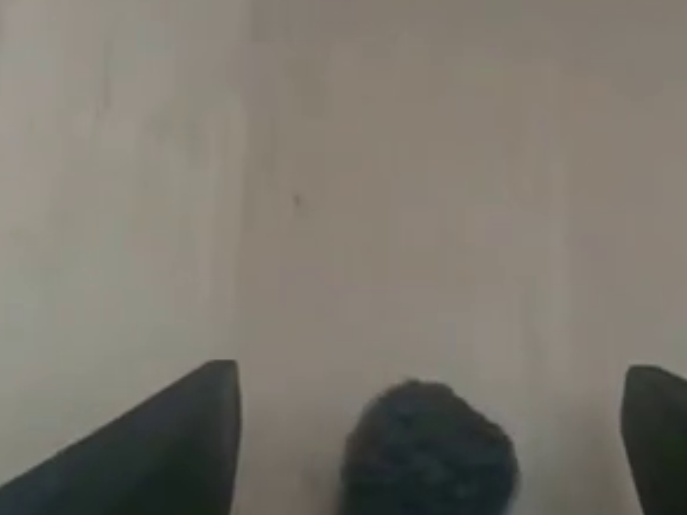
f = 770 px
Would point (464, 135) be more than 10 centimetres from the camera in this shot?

yes

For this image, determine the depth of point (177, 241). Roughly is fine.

about 13 centimetres

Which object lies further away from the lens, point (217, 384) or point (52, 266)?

point (52, 266)

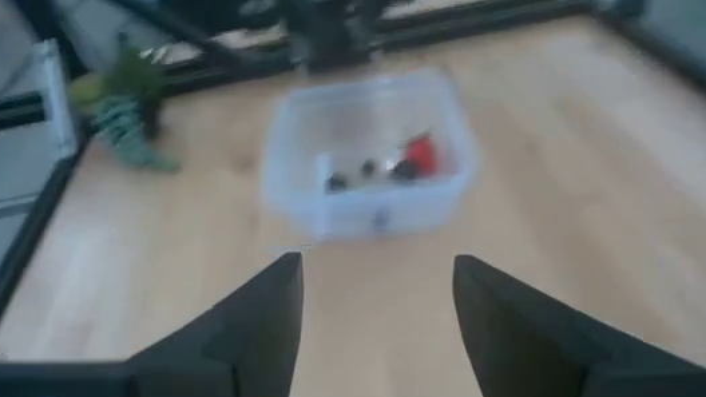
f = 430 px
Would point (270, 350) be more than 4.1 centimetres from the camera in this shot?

yes

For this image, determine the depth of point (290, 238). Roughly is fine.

about 39 centimetres

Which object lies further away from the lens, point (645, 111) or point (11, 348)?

point (645, 111)

